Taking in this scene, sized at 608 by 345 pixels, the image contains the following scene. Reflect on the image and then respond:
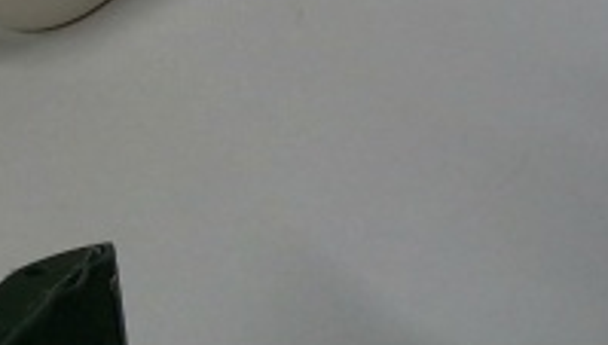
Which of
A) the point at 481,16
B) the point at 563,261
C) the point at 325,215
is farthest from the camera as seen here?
the point at 481,16

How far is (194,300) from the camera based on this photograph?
135mm

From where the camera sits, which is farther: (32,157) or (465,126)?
(32,157)

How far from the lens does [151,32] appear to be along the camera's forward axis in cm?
19.3

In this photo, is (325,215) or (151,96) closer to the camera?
(325,215)

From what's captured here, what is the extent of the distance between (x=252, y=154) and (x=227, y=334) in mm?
44

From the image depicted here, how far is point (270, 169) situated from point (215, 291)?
0.103 ft

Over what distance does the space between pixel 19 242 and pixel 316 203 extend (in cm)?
6.8

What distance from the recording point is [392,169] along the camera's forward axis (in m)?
0.14

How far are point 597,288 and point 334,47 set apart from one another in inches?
3.51

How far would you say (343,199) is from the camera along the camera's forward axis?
0.14 m

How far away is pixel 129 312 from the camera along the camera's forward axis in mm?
137

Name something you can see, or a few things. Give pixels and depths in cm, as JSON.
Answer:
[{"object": "white desk", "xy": [530, 129], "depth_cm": 14.0}]

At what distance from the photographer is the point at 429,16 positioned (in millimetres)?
169

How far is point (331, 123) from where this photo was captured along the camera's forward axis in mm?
155

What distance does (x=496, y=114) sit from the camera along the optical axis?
0.473 ft

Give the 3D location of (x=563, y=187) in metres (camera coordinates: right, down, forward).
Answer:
(0.052, 0.003, 0.129)

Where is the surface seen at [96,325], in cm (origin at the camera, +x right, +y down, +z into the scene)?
(-2.5, 1.9, 8.3)
